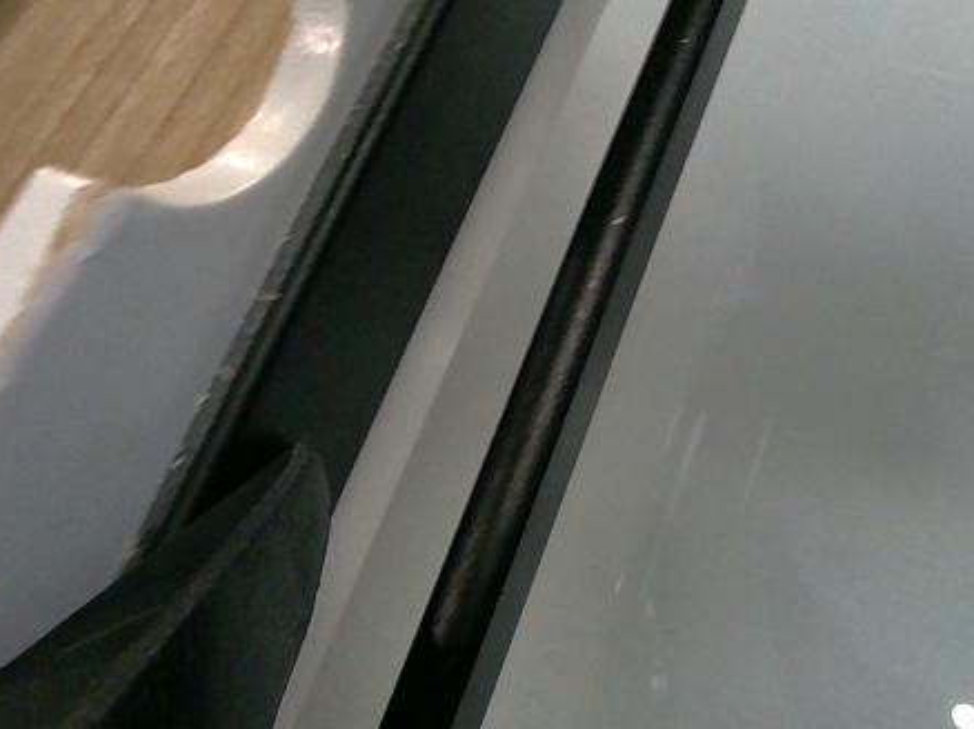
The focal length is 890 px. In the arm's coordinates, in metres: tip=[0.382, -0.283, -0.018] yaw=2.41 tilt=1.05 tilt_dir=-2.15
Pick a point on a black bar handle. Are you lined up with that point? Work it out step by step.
Black bar handle: at (585, 287)
Going straight down, the gripper lands at: (752, 659)
Gap right in the image ≈ -0.005 m
Gap up in the image ≈ 0.018 m
Image right, in the arm's axes = (cos(yaw), sin(yaw)) = (cos(2.41), sin(2.41)) = (-0.744, 0.668)
Image up, in the arm's axes = (-sin(yaw), cos(yaw)) = (-0.668, -0.744)
Move = gap right * image right + gap up * image up = -0.005 * (-0.744, 0.668) + 0.018 * (-0.668, -0.744) = (-0.008, -0.017) m
New position = tip + move = (0.382, -0.283) + (-0.008, -0.017) = (0.374, -0.300) m
Length of the move = sqrt((-0.008)^2 + (-0.017)^2) = 0.019 m
Lined up (within 0.02 m)? 0.019 < 0.02, so yes
